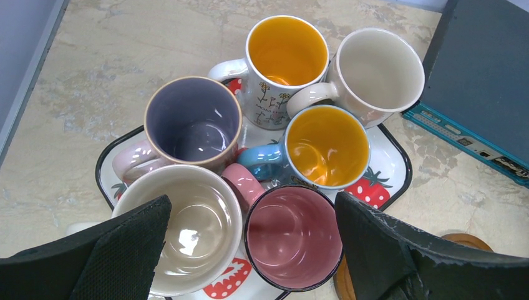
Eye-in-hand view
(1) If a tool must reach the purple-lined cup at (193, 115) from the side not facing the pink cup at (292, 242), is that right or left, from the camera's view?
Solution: left
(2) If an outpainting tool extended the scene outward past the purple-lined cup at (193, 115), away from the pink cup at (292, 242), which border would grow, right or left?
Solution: left
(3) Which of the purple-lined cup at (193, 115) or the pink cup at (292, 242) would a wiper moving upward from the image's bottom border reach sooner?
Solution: the pink cup
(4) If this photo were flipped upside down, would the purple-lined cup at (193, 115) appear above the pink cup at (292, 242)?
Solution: no
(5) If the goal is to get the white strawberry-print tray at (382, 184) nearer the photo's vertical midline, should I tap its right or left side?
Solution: right
